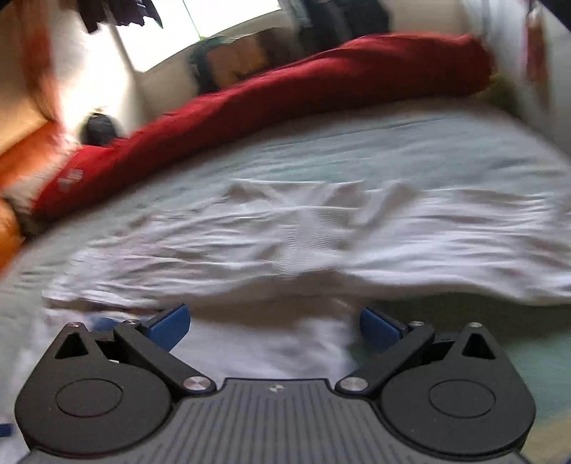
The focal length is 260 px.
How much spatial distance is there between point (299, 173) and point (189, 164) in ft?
1.111

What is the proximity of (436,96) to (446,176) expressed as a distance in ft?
1.222

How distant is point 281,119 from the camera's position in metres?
0.534

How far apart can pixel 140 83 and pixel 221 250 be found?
2798mm

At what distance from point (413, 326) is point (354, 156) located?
28.2cm

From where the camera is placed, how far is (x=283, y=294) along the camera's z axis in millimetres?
172

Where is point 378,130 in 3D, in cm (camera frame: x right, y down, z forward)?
(16.3, -18.2, 37.2)

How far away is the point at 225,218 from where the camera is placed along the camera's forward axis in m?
0.282

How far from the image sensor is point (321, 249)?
20.1cm

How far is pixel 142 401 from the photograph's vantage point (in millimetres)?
46

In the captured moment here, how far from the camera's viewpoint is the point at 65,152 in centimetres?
127.4

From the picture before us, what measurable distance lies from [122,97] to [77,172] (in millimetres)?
1616

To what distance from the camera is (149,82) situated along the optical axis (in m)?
2.073

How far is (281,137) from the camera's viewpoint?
1.540ft

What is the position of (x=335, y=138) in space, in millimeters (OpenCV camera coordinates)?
(95, -167, 389)

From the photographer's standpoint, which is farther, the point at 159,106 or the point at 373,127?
the point at 159,106

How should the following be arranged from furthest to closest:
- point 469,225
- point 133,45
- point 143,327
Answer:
point 133,45
point 469,225
point 143,327

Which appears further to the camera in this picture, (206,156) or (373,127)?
(206,156)

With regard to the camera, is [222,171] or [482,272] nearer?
[482,272]

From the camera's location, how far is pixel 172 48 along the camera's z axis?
1850 mm

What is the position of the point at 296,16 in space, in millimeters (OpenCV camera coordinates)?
(137, -1521, 1280)

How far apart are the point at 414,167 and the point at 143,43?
2849 millimetres

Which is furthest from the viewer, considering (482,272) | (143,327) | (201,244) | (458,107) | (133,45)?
(133,45)
